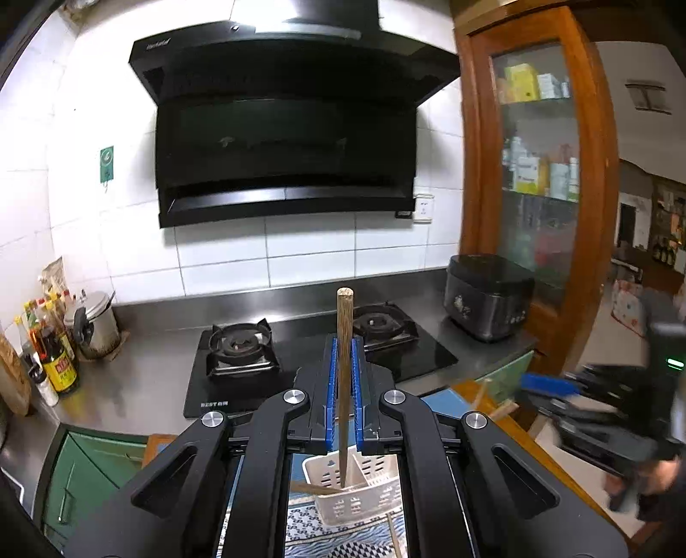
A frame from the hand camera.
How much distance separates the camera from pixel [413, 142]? 835 millimeters
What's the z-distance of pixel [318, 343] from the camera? 799 millimeters
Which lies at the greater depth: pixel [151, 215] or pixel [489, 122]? Pixel [489, 122]
